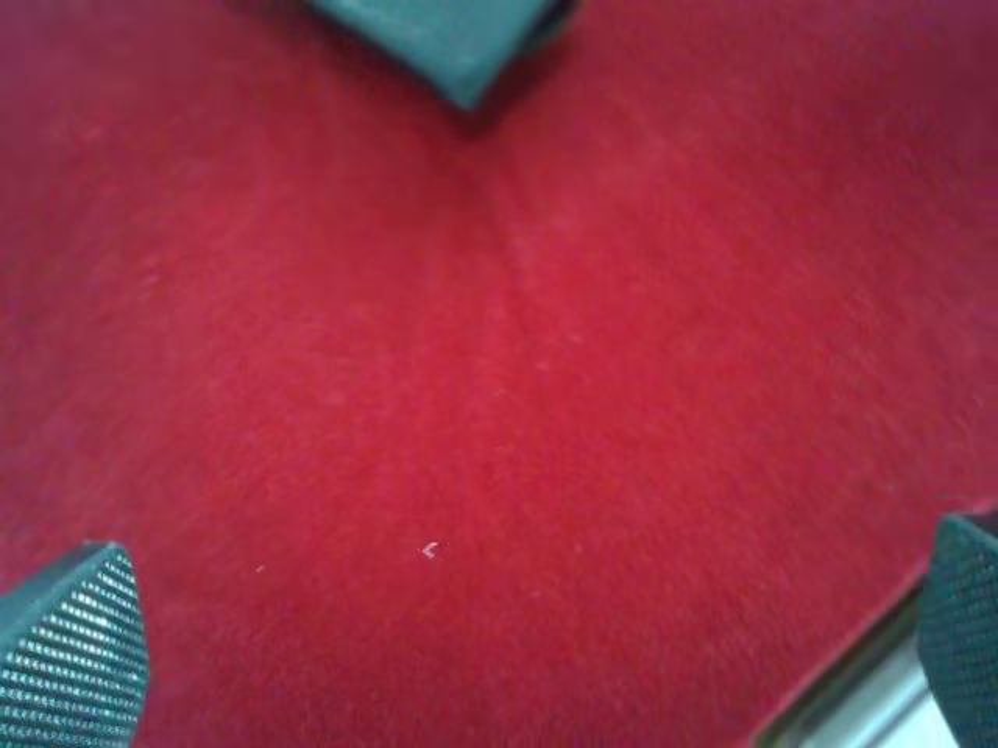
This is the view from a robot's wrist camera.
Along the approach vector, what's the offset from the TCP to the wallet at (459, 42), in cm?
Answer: 30.9cm
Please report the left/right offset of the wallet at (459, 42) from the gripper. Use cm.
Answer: 1.8cm to the left
